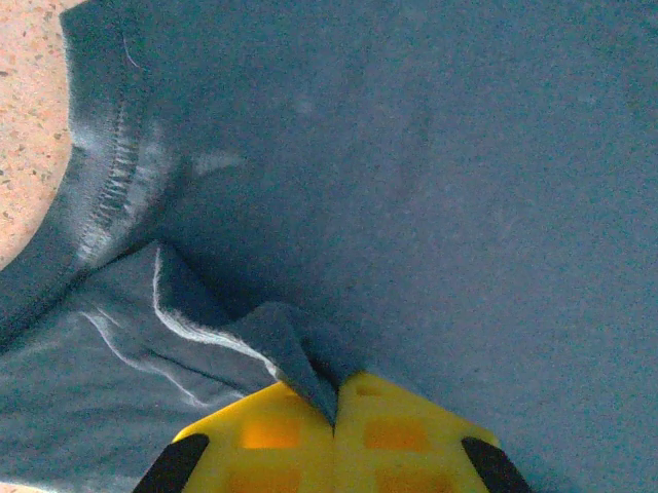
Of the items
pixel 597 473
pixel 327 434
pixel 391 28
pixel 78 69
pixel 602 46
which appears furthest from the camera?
pixel 597 473

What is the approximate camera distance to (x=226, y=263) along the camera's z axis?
186 millimetres

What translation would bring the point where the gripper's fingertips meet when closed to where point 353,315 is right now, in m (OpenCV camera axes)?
(0.011, 0.001, 0.111)

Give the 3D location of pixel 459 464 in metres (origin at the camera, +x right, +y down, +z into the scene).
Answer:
(0.018, 0.031, 0.056)

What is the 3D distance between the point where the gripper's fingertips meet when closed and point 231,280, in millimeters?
107

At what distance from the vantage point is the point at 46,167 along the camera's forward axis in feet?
0.540

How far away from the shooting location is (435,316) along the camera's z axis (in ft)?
0.700

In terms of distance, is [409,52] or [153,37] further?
[409,52]

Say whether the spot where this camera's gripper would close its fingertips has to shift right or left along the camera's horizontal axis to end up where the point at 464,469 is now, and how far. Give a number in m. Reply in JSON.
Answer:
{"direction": "right", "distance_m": 0.017}

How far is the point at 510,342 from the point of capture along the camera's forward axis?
0.226 metres

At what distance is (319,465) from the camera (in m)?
0.057

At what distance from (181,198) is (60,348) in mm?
85

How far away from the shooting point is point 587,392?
244 mm

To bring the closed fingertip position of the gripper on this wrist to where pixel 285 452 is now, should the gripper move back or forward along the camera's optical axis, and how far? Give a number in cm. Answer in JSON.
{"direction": "back", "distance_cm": 3.1}

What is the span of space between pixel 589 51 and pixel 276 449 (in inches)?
9.42

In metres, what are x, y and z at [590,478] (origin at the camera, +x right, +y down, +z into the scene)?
(0.170, 0.151, 0.257)

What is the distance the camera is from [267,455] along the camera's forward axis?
2.38 inches

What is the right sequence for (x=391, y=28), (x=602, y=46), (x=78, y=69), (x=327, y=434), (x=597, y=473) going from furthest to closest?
(x=597, y=473) → (x=602, y=46) → (x=391, y=28) → (x=78, y=69) → (x=327, y=434)

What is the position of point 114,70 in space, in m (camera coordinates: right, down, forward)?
(-0.088, -0.072, 0.162)

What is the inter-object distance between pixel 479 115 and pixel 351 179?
0.073 metres

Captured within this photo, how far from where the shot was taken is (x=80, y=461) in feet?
0.622

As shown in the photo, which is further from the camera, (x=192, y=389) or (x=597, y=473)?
(x=597, y=473)

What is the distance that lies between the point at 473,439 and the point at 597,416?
0.821 feet

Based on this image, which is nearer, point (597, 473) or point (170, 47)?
point (170, 47)

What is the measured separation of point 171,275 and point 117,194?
0.045 meters

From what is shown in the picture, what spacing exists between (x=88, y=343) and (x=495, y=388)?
0.700ft

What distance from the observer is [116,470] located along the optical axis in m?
0.194
